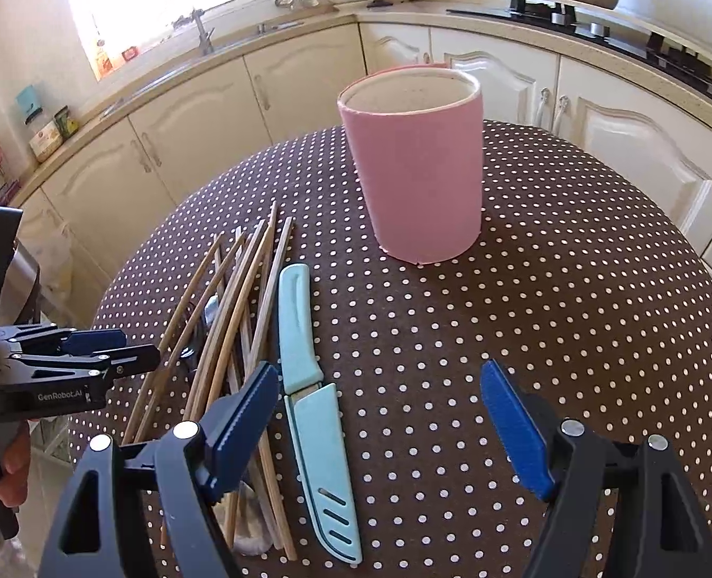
Which has the lower depth value, the spot at pixel (189,91) or the spot at pixel (473,346)? -> spot at pixel (473,346)
The spot at pixel (189,91) is how far from the pale blue knife seen at (309,391) (inches)? Leave out the unit. -> 41.6
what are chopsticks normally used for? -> picking up and eating food
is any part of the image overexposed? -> Yes, the window at the top left is blown out to white.
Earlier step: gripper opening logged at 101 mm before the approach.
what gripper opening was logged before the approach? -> 101 mm
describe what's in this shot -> A gripper with blue-padded jaws is over a round table with a brown polka-dot cloth, holding a pink container, a bunch of chopsticks and a light blue knife, with cream kitchen cabinets behind.
Camera distance of the spot at pixel (416,337) (inches)? Leave out the unit. -> 7.2
What distance separates the spot at pixel (473,346) from the pink holder seen at (415,164) (inches)? Leave out the unit. -> 4.0
